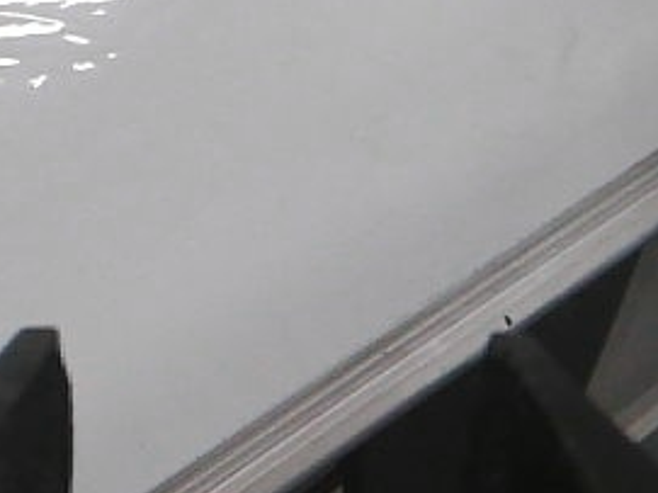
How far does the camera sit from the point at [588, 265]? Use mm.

329 mm.

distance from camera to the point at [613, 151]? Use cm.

33.3 cm.

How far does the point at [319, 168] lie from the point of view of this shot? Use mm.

288 mm.

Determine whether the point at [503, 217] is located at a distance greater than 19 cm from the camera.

Yes.

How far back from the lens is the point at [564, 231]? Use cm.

32.8 cm.

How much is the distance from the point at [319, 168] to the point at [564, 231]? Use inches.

3.1 in.

